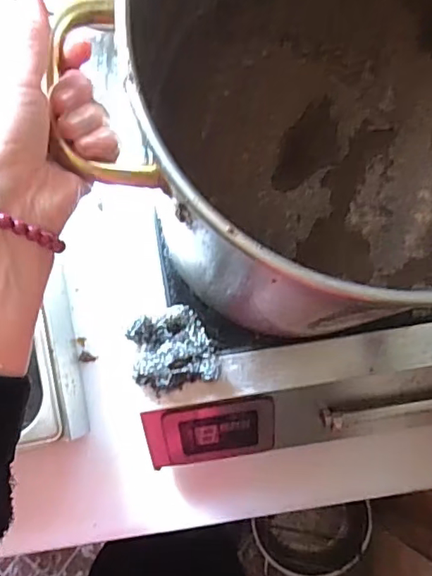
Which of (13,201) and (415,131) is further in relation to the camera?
(415,131)

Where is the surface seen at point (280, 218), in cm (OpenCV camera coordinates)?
(4.6, -5.0, 42.7)

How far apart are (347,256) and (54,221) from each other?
224mm

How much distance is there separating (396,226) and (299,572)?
110.0cm

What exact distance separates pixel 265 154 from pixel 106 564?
2.990 ft

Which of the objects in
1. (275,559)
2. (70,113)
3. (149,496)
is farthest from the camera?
(275,559)

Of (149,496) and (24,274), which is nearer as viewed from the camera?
(24,274)

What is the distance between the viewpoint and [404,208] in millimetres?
435

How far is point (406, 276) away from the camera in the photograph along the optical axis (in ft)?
1.407

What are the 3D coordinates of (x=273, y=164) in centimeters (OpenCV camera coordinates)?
(4.1, -9.0, 43.5)

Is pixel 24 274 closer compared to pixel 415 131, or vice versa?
pixel 24 274

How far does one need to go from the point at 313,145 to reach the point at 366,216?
66 millimetres

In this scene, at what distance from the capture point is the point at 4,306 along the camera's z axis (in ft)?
0.939

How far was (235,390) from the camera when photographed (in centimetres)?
57.4

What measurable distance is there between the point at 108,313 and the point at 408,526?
79.8 centimetres

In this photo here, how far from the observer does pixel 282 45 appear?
444 mm

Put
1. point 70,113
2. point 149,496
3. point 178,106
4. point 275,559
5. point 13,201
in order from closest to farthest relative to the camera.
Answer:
1. point 13,201
2. point 70,113
3. point 178,106
4. point 149,496
5. point 275,559

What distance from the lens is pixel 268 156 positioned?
436 millimetres

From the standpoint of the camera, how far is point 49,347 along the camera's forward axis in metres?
0.602

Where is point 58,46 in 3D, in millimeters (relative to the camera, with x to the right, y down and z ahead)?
(-92, -138, 332)

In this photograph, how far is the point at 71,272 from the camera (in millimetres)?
758

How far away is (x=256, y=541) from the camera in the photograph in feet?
4.126

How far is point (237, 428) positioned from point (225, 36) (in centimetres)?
40.3
